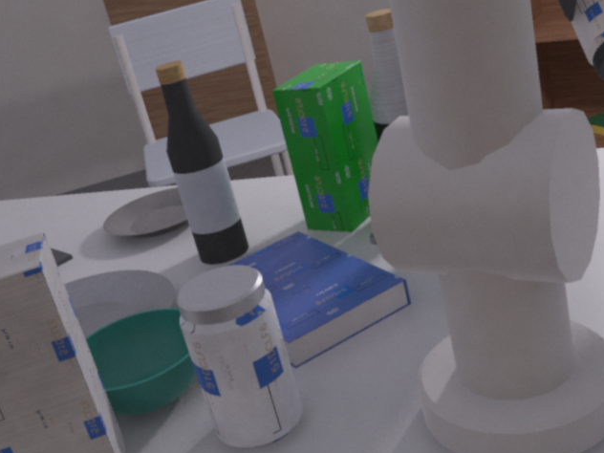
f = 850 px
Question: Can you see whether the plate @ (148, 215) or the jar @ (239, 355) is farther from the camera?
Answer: the plate

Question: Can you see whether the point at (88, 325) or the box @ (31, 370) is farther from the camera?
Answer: the point at (88, 325)

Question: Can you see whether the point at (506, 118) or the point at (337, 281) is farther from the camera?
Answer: the point at (337, 281)

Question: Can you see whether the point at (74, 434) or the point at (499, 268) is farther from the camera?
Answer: the point at (74, 434)

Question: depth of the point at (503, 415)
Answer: approximately 57.2cm

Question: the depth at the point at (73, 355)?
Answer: approximately 60.1cm

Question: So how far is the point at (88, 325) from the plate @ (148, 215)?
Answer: approximately 29.2cm

